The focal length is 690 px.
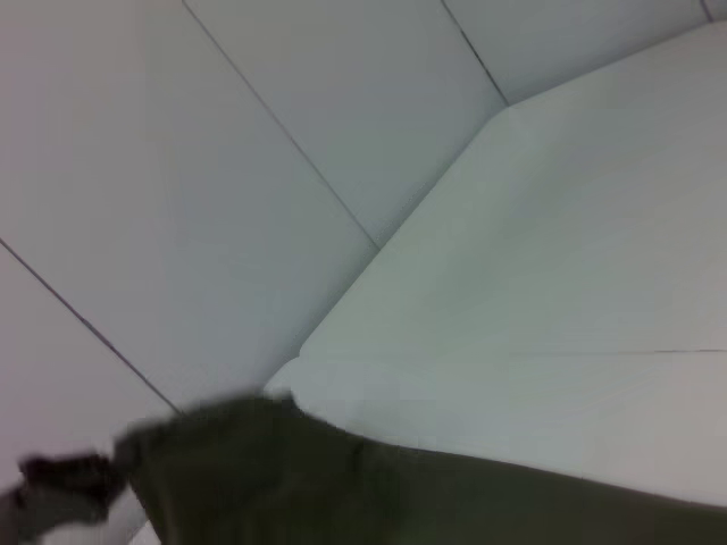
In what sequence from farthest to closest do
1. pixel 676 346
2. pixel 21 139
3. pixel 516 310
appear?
pixel 21 139, pixel 516 310, pixel 676 346

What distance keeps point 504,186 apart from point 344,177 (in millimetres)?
256

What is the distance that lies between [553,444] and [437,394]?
0.17m

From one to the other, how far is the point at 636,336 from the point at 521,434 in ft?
0.38

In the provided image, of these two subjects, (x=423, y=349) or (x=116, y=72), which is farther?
(x=116, y=72)

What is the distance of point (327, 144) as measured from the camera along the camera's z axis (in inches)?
41.32

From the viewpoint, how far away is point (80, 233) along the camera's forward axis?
2.751 ft

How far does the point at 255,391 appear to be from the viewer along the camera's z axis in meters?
0.95

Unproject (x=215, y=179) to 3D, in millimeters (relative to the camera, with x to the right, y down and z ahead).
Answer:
(-211, -130, 942)

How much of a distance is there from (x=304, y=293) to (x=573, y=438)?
588mm

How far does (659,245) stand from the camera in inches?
23.78

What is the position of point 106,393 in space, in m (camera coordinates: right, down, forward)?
(-0.322, 0.144, 0.847)

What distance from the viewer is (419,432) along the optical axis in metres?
0.62

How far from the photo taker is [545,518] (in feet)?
1.46

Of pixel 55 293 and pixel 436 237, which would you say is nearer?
pixel 55 293

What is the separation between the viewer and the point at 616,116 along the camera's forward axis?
887 millimetres

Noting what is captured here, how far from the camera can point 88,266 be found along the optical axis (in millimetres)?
842

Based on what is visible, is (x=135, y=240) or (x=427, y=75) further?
(x=427, y=75)

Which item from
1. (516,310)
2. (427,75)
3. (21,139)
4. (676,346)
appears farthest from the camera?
(427,75)

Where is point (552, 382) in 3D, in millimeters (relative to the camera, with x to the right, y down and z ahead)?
(145, 85, 550)

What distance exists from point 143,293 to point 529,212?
0.49 meters

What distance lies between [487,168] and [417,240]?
163 millimetres

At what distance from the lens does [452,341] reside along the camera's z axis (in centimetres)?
70.6
